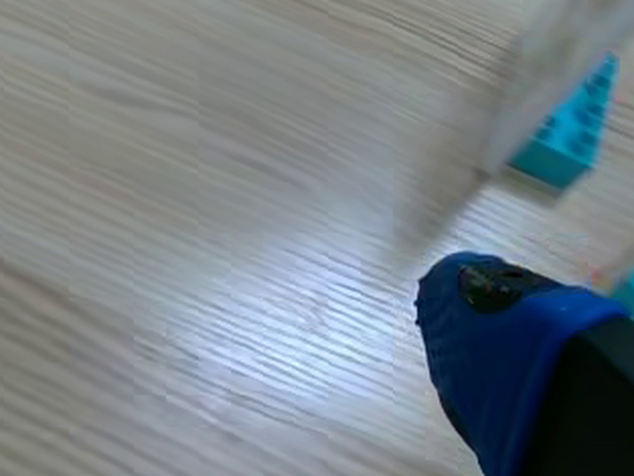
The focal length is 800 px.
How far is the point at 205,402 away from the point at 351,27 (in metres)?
0.181

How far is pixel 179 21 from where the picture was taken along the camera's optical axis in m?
0.328

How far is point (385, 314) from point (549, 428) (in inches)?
7.58

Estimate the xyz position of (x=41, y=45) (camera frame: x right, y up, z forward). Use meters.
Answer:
(-0.109, 0.076, 0.304)

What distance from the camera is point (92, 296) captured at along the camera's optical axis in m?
0.263

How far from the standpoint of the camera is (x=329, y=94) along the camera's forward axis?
332 mm

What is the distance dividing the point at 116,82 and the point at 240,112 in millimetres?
50

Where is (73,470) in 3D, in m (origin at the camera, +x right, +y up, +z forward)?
(-0.075, -0.072, 0.235)

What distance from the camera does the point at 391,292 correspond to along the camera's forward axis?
0.297 meters

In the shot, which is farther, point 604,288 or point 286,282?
point 604,288

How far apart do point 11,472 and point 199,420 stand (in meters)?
0.061

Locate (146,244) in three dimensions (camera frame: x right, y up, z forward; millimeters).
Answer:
(-61, -2, 278)

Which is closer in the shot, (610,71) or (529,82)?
(529,82)

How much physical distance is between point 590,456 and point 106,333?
195mm

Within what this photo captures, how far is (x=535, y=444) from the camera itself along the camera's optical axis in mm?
103

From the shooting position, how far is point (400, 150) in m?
0.328

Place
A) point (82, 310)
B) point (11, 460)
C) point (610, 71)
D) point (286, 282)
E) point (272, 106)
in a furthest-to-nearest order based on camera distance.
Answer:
point (610, 71)
point (272, 106)
point (286, 282)
point (82, 310)
point (11, 460)

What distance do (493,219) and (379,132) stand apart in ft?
0.186

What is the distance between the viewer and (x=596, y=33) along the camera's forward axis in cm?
26.8

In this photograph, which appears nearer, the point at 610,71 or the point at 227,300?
the point at 227,300

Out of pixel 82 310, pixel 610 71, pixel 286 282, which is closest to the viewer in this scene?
pixel 82 310

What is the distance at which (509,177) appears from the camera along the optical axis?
0.337 metres

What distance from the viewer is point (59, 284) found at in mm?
261
